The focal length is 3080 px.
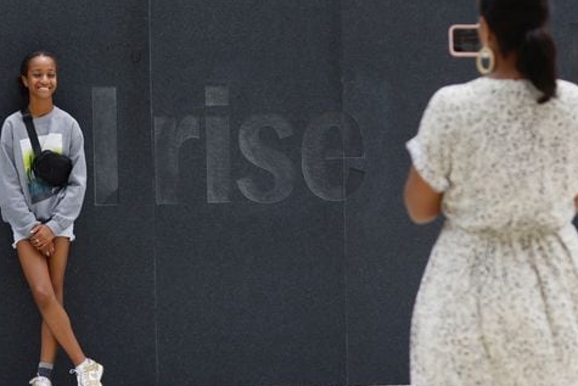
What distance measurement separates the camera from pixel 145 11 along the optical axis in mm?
17438

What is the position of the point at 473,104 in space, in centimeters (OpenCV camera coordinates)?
(49, -24, 825)

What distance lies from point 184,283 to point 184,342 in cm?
35

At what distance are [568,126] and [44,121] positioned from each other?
28.8 feet

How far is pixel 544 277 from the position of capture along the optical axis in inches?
328

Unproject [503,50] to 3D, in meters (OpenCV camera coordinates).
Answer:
(0.58, -0.38, 8.34)

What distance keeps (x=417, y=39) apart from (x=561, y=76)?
0.93 metres

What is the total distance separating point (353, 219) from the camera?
58.3 feet

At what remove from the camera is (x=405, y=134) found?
17.8 m

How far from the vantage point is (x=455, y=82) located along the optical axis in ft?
59.0

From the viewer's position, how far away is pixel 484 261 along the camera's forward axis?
8.36 meters

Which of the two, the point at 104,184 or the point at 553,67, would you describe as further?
the point at 104,184

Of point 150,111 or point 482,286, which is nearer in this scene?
point 482,286

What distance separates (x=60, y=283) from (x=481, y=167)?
29.1ft

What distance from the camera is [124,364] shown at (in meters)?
17.6

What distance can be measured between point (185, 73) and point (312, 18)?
0.81 m

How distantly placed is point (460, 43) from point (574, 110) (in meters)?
1.51

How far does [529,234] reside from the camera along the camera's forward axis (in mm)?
8398

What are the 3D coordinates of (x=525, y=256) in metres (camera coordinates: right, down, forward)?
(0.64, 0.17, 8.38)

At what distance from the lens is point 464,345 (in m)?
8.31

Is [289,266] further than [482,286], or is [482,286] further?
[289,266]
